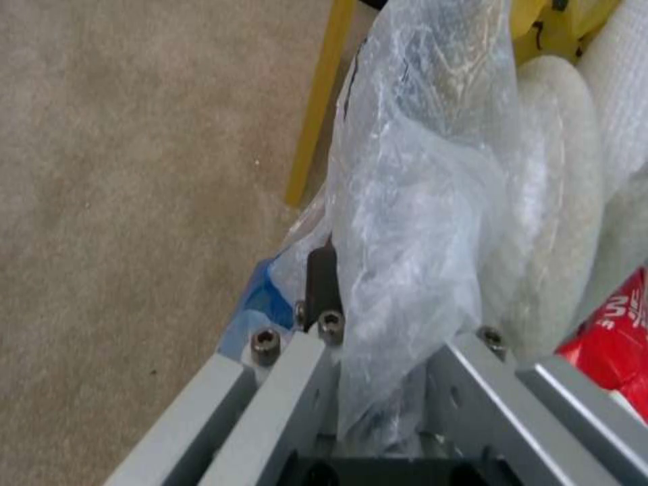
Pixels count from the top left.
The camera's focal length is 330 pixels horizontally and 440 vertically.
- Give the depth of pixel (x=449, y=123) relative to the camera.
- Roughly 11.3 cm.
- Given pixel (x=571, y=251) and pixel (x=483, y=431), return the one closer to the camera.
- Pixel (x=483, y=431) is in front.
- Need the farther of pixel (x=97, y=80) and pixel (x=97, y=169) from the camera.
- The more distant is pixel (x=97, y=80).
- Depth estimate for pixel (x=58, y=309), please.
- It's roughly 40.1 cm from the lens.
- Estimate the camera's range to pixel (x=111, y=310).
- Approximately 41.5 cm.
- How far is pixel (x=111, y=310) to pixel (x=449, y=123)?
- The distance is about 44.5 cm.
- how far away is pixel (x=97, y=80) from pixel (x=571, y=251)
- About 70.0 cm.
